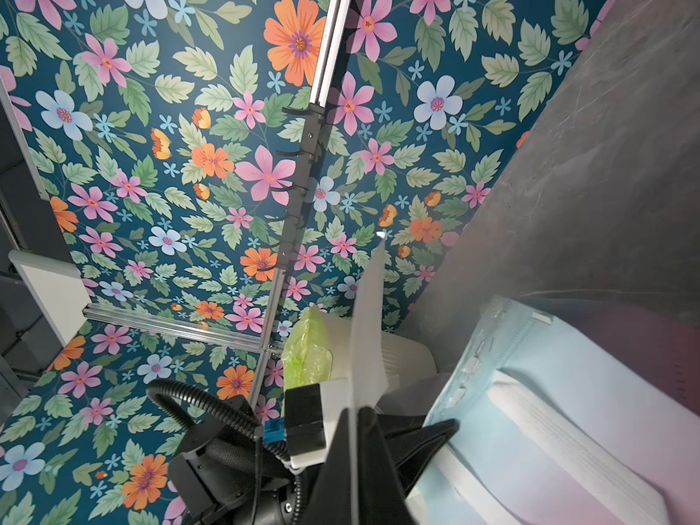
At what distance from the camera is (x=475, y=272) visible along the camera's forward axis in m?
0.604

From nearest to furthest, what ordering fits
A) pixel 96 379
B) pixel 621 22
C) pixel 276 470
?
1. pixel 276 470
2. pixel 621 22
3. pixel 96 379

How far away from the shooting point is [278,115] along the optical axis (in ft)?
1.803

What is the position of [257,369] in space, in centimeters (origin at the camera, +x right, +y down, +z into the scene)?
(-30.0, 32.6, 97.4)

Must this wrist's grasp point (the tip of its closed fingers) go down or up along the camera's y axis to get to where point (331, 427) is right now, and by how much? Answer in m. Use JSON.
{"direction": "down", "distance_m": 0.045}

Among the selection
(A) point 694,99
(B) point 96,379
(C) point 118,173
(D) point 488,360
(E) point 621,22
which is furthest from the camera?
(B) point 96,379

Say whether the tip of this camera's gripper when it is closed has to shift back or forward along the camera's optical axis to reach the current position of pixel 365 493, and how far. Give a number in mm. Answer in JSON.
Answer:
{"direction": "back", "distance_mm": 33}

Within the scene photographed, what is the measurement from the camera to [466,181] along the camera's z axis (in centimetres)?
63.1

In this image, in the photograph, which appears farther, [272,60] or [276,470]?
[272,60]

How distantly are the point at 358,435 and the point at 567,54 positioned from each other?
64.0 centimetres

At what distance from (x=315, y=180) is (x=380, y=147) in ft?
0.507

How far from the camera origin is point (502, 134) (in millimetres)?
563

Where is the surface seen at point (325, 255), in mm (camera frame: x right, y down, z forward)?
(-64, -20, 791)

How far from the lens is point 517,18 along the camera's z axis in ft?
1.467

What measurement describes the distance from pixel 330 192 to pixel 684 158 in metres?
0.535

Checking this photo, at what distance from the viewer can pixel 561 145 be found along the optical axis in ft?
1.527

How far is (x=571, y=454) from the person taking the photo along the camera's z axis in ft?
0.529

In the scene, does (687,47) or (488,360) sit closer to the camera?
(488,360)

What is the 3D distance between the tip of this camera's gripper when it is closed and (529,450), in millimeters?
149

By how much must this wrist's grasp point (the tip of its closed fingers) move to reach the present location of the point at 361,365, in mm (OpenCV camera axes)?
(4, -14, 9)

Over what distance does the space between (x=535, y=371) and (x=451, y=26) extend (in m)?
0.500

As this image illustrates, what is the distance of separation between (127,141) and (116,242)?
0.301 metres

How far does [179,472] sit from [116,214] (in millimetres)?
693

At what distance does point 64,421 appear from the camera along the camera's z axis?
2.465 feet

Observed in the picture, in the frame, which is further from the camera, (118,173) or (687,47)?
(118,173)

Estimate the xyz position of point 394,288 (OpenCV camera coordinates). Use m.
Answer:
(0.133, 0.070, 0.866)

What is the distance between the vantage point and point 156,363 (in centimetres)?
91.0
